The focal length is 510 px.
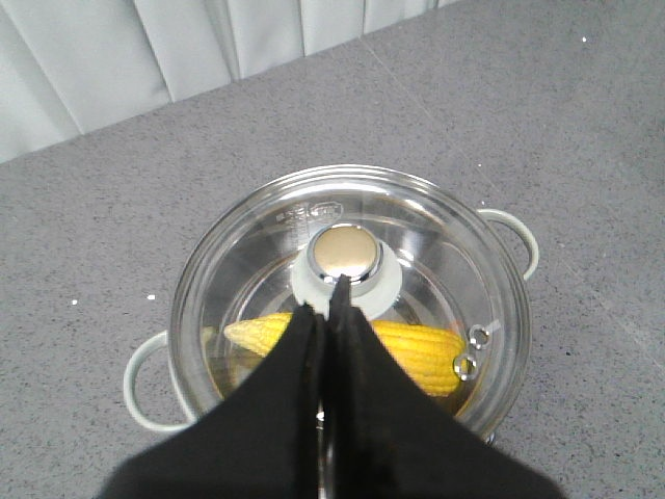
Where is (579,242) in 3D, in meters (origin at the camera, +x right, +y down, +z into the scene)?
(0.252, 0.017, 0.527)

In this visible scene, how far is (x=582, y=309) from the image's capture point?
485mm

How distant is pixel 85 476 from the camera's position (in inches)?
16.41

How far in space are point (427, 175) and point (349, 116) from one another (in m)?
0.13

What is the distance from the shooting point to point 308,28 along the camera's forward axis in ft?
2.23

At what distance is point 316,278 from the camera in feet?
0.98

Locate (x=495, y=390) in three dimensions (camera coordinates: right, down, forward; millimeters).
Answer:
(97, 98, 308)

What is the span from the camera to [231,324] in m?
0.40

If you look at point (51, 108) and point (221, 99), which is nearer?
point (51, 108)

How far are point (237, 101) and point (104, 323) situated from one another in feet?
1.06

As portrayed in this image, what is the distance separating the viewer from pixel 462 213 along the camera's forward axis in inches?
14.94

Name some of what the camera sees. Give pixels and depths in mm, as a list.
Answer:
- yellow corn (417, 347): 361 mm

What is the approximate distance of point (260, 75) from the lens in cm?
69.3

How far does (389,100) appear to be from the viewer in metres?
0.66

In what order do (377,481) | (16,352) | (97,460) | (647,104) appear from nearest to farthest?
(377,481) → (97,460) → (16,352) → (647,104)

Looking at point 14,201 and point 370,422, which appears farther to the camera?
point 14,201

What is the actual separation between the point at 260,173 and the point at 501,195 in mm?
274

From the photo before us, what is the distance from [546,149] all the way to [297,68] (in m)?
0.34
